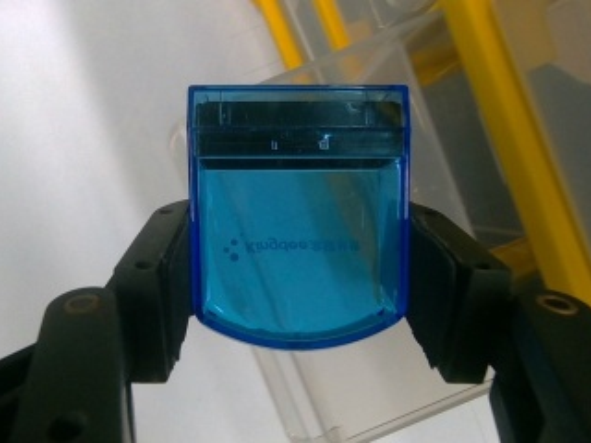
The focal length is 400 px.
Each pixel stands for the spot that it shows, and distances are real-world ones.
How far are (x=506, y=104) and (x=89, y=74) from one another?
0.296 metres

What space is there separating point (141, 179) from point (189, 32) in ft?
0.400

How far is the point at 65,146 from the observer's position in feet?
0.976

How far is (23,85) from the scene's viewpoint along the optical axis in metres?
0.290

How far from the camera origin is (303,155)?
0.289 feet

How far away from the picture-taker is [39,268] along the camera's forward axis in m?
0.298

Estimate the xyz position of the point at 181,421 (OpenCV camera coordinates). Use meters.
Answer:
(-0.093, 0.164, 0.320)

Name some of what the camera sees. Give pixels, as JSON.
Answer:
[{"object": "small blue transparent case", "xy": [296, 216]}]

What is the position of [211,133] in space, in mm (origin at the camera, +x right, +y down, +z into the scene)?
(-18, -19, 85)

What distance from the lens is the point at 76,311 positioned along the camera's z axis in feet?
0.211

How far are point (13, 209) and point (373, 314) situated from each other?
312 mm

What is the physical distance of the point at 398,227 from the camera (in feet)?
0.300

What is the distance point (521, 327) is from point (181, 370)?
0.299 metres

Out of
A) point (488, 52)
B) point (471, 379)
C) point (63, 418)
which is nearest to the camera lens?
point (63, 418)

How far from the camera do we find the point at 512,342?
0.239ft

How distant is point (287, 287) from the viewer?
0.296 ft

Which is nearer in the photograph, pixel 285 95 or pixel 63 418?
pixel 63 418

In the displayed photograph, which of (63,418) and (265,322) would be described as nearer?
(63,418)
